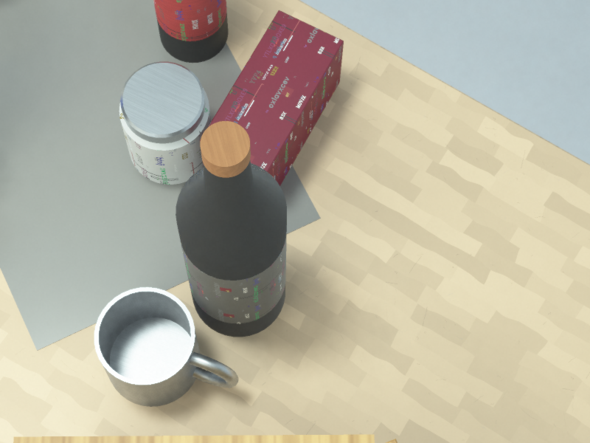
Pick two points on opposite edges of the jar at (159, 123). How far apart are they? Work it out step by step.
Physical size ≈ 6.9 cm
Endpoints: (123, 128), (210, 117)
Apparent size = sqrt((210 - 123)^2 + (128 - 117)^2) = 88 px
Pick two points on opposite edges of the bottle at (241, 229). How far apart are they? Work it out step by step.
Physical size ≈ 7.3 cm
Endpoints: (178, 229), (286, 229)
Apparent size = 286 - 178 = 108 px
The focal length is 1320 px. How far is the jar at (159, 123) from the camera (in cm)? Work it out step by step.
Distance from the camera = focal length * physical size / apparent size = 1320 * 6.9 / 88 = 103.5 cm
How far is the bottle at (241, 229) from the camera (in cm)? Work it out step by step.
Distance from the camera = focal length * physical size / apparent size = 1320 * 7.3 / 108 = 89.2 cm
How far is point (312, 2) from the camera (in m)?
1.901
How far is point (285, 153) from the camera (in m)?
1.064
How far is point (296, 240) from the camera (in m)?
1.092
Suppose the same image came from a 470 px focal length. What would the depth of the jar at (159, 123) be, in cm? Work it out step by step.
Distance from the camera = focal length * physical size / apparent size = 470 * 6.9 / 88 = 36.9 cm
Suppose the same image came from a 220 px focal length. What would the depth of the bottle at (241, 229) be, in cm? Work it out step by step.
Distance from the camera = focal length * physical size / apparent size = 220 * 7.3 / 108 = 14.9 cm
